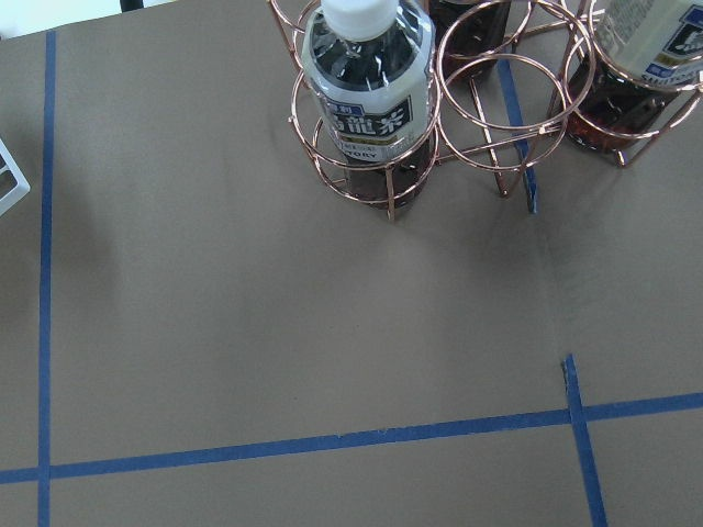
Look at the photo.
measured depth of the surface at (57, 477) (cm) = 39
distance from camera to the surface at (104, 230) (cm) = 43
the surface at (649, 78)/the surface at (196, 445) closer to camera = surface at (649, 78)
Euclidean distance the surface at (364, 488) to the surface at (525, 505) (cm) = 11
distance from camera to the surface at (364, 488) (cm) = 36
